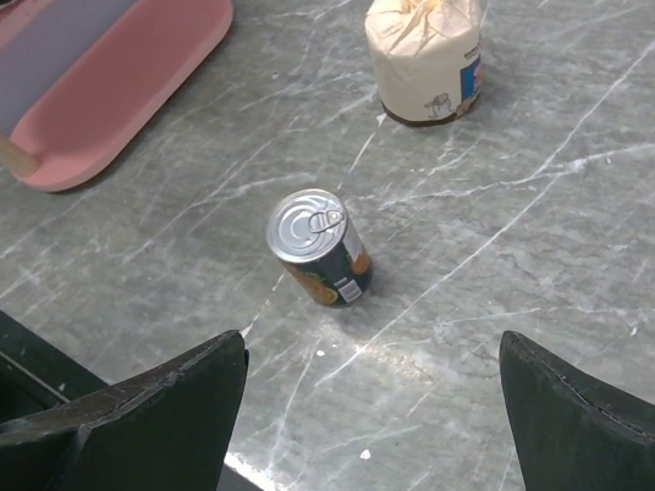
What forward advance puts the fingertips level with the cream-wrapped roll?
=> For the fingertips to be even with the cream-wrapped roll, the arm must advance 39.4 centimetres.
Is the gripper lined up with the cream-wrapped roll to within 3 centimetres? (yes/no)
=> No.
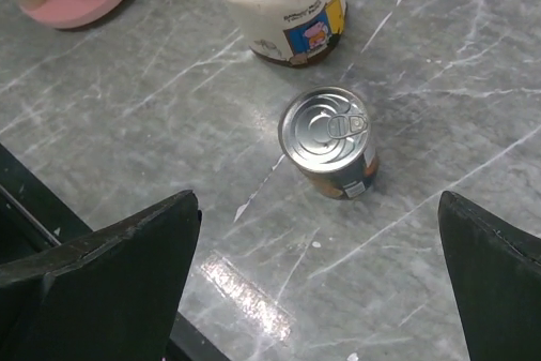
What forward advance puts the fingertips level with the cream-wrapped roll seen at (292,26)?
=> For the fingertips to be even with the cream-wrapped roll, the arm must advance 26.6 centimetres.
